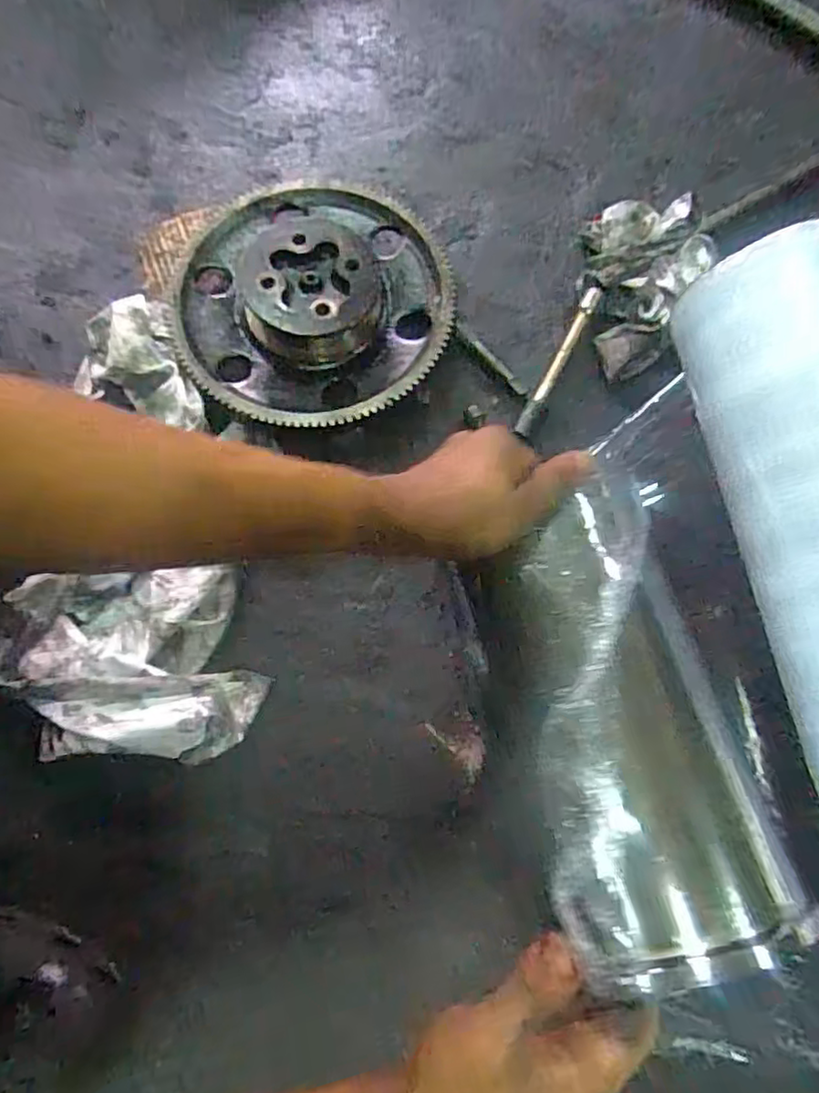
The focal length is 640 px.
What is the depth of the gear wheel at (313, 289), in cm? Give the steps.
Edge pixels: (168, 304), (456, 304)
Real size parallel to the image plane ~ 26.7 cm
Size in the image = 456 - 168 = 288 px
Distance = focal length * real size / size in the image = 640 * 26.7 / 288 = 59.3 cm
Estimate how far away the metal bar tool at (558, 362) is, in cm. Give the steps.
Edge pixels: (597, 286), (518, 438)
Real size parallel to the image plane ~ 16.1 cm
Size in the image = sqrt((597 - 518)**2 + (438 - 286)**2) = 171 px
Distance = focal length * real size / size in the image = 640 * 16.1 / 171 = 60.3 cm
